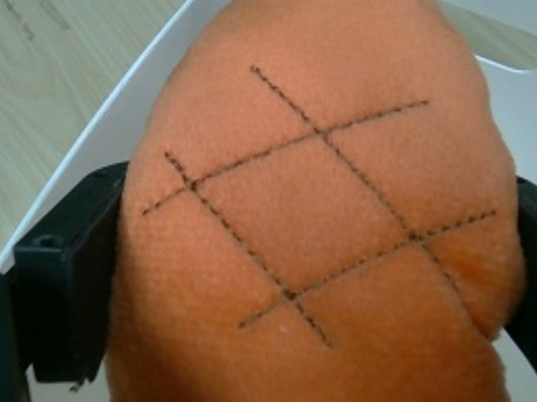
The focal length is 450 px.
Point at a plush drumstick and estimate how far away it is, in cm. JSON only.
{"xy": [319, 283], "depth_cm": 6.4}
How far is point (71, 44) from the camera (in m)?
0.34
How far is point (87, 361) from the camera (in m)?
0.07
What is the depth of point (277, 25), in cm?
7.3
